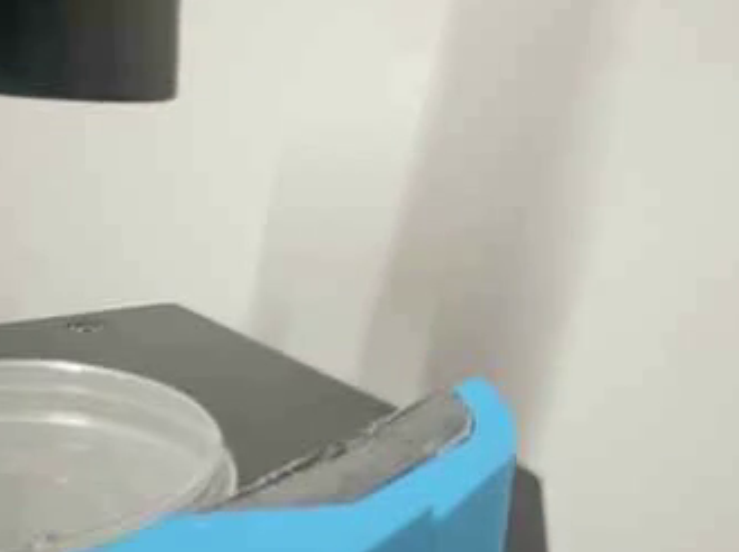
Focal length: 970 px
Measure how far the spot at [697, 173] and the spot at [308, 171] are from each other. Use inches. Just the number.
8.3

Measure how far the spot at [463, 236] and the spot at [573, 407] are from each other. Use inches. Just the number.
3.0

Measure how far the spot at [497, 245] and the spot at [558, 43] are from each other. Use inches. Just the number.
3.0

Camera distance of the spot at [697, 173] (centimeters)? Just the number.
28.1

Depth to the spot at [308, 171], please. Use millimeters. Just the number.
451

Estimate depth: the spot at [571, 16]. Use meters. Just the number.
0.308

